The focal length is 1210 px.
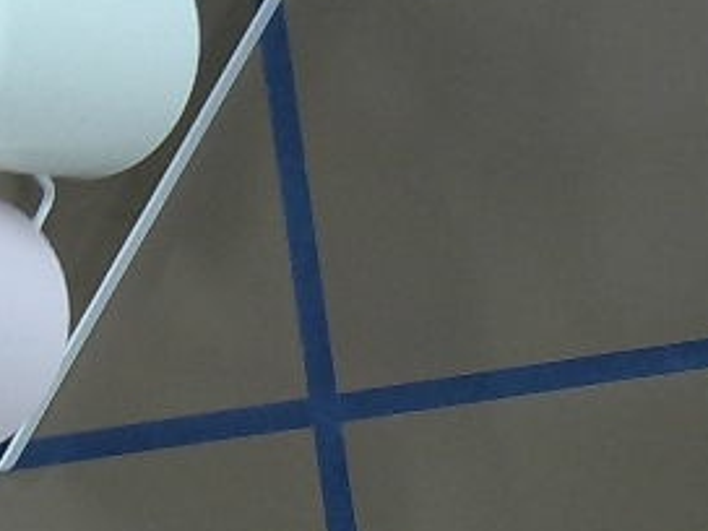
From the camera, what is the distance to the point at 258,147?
1.396 ft

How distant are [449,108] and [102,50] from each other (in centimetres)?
15.9

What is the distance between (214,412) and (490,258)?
4.27 inches

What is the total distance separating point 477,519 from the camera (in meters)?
0.405

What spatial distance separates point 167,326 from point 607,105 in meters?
0.170

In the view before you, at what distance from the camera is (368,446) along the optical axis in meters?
0.409

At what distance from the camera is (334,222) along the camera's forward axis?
1.383 ft

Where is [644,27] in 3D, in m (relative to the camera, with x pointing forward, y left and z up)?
(0.431, -0.100, 0.082)

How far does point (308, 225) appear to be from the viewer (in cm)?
42.1

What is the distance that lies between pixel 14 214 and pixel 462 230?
0.520 ft

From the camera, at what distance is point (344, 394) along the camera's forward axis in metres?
0.412

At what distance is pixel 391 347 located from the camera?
1.360ft

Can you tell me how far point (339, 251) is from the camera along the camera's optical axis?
42.0cm

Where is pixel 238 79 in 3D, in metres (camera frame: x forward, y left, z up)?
(0.429, 0.040, 0.064)

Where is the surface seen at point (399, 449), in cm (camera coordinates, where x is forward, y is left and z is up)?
(40.9, -1.6, -6.2)

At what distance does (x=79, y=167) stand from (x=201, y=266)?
100 millimetres

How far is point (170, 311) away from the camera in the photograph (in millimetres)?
417

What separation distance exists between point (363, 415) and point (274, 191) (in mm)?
83
